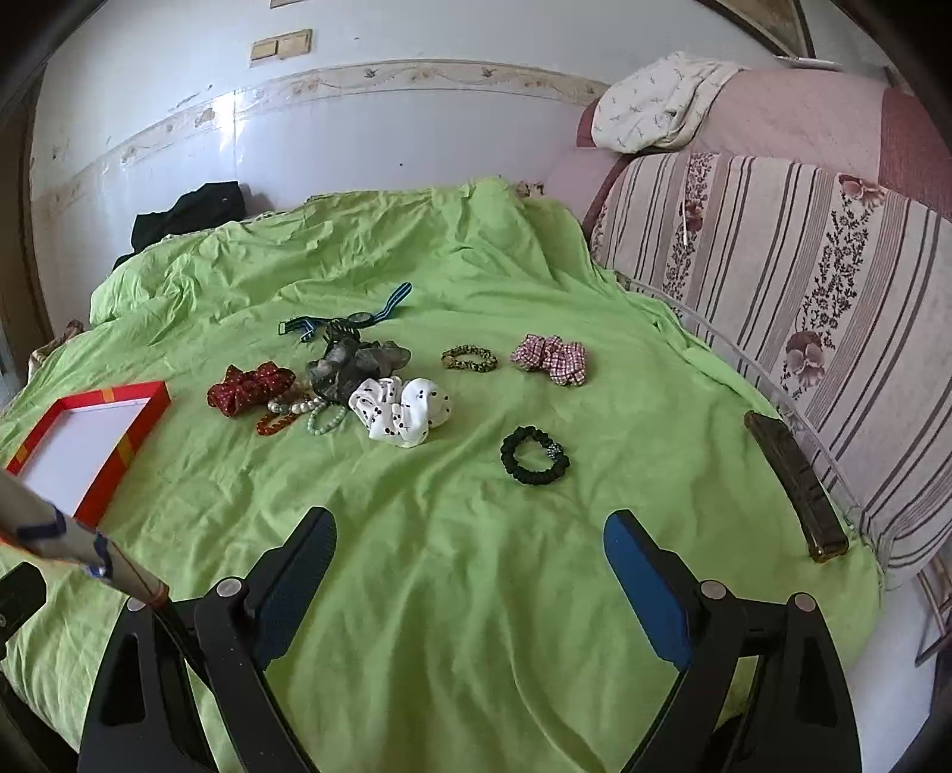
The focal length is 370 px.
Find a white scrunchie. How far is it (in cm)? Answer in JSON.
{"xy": [401, 409], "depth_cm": 28.8}
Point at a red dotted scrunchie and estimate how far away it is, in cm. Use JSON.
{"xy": [250, 387], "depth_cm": 32.9}
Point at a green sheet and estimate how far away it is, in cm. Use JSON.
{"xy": [476, 594], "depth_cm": 18.5}
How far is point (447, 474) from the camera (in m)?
0.27
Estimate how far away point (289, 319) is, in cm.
52.7
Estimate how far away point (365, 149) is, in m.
0.72
